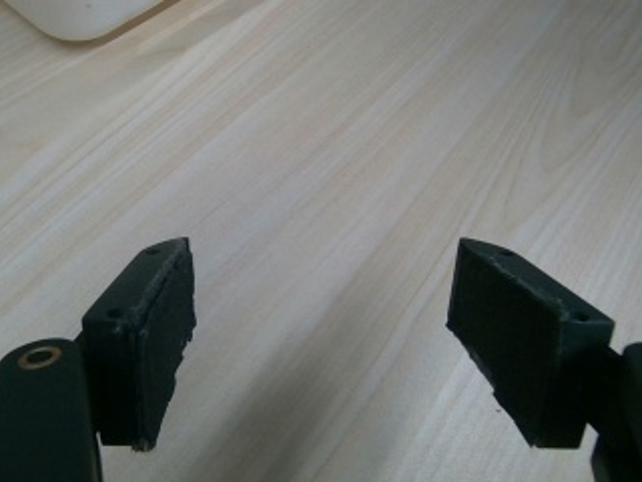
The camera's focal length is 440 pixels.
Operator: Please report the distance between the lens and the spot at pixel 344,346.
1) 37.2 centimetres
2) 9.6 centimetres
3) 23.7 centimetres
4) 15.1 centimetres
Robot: 4
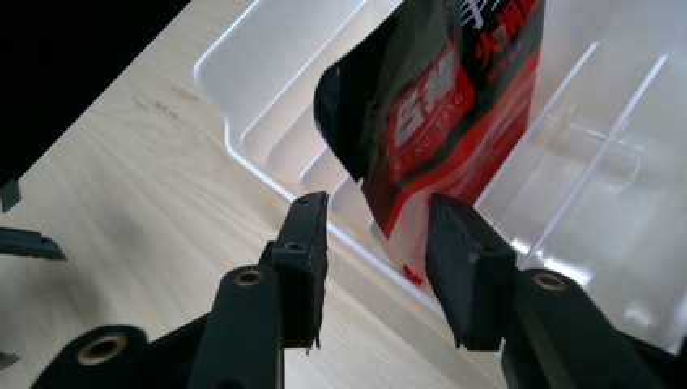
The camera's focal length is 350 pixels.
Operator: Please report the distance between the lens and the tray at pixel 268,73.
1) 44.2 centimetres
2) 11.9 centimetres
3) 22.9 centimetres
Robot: 3
